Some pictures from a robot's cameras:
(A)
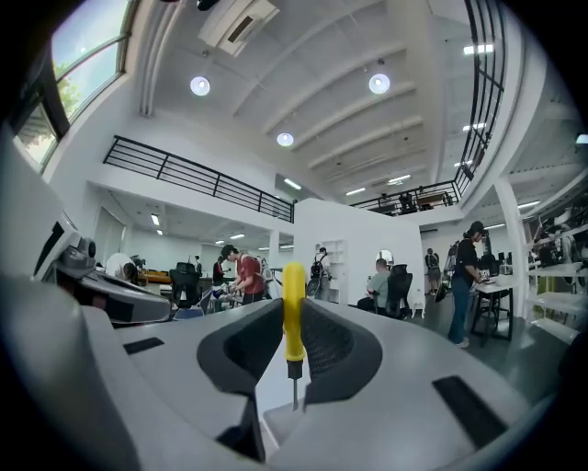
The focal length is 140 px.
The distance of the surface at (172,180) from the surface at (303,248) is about 4.1 m.
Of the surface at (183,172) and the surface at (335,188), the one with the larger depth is the surface at (335,188).
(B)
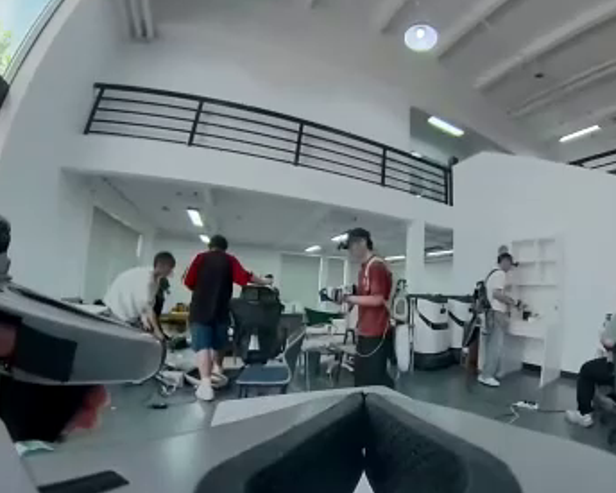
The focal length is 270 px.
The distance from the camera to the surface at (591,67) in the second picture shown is 2.8 m.
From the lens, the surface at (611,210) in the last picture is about 1.8 m away.
